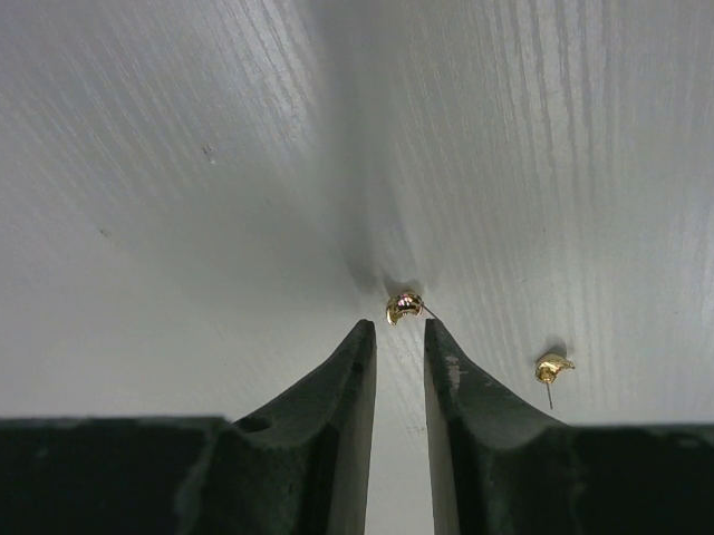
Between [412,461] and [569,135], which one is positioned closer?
[569,135]

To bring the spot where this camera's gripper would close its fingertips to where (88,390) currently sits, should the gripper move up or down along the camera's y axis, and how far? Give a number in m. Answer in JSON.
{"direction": "down", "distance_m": 0.028}

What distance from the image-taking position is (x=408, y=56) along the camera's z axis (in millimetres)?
108

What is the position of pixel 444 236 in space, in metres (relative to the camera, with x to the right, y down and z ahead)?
(0.026, -0.009, 0.139)

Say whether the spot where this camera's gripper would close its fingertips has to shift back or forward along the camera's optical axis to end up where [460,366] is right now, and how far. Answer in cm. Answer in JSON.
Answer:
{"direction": "back", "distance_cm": 4.8}

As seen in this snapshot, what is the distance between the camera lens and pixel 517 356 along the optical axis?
16.9 centimetres

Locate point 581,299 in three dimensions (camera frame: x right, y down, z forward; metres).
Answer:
(0.073, 0.010, 0.151)

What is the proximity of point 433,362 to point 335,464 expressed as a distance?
46 mm

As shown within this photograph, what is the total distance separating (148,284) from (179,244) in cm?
2.1

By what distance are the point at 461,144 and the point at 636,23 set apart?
0.05 m

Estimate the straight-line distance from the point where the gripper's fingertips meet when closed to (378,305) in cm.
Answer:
1.2

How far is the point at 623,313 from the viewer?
0.505 feet

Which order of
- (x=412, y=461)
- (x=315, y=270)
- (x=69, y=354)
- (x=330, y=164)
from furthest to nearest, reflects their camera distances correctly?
(x=412, y=461)
(x=69, y=354)
(x=315, y=270)
(x=330, y=164)

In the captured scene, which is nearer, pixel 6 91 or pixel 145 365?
pixel 6 91

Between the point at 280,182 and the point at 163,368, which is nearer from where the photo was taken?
the point at 280,182

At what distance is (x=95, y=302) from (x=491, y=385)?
13.1cm

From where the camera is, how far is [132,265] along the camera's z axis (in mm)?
152

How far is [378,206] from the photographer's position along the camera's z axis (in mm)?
134

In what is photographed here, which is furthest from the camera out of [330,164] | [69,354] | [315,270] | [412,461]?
[412,461]

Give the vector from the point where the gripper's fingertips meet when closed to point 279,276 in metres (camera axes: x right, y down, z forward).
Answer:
(-0.037, -0.016, 0.003)

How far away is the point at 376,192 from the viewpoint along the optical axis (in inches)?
5.15

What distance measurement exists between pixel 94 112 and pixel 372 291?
87 millimetres

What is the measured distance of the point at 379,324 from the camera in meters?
0.16

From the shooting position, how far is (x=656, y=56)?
0.10m

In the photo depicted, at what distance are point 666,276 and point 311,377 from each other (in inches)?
4.61

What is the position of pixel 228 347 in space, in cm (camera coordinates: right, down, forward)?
(-4.5, 2.8, 17.4)

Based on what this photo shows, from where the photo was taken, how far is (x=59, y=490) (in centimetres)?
3.3
